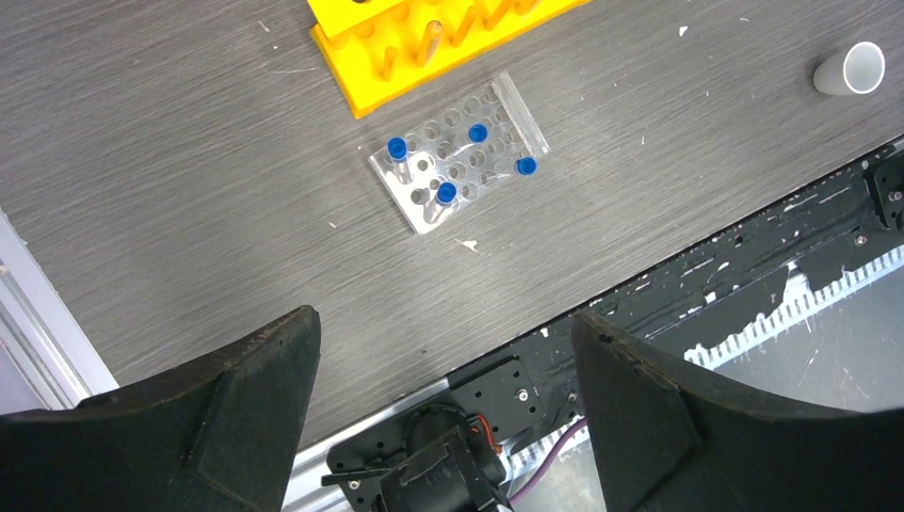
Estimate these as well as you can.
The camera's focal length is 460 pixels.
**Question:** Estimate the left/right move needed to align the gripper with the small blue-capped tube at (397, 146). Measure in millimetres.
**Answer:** left: 35

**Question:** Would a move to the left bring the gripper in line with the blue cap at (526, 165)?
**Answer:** No

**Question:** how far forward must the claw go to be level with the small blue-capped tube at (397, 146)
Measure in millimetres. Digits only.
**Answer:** 184

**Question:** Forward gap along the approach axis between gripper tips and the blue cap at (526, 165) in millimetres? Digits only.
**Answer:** 183

